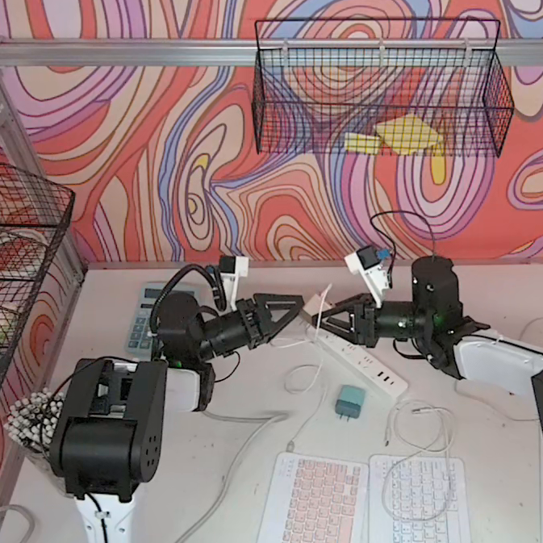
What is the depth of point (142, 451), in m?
0.576
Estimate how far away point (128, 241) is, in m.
1.225
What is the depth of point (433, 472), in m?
0.933
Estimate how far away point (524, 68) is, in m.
0.968
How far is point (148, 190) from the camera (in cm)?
113.2
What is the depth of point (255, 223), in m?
1.192
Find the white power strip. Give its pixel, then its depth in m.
(345, 364), 1.056 m
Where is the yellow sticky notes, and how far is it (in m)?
(404, 134), 0.933 m
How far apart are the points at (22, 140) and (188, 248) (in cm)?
35.6
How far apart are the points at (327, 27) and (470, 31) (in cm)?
22.1
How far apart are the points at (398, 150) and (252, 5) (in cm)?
31.3
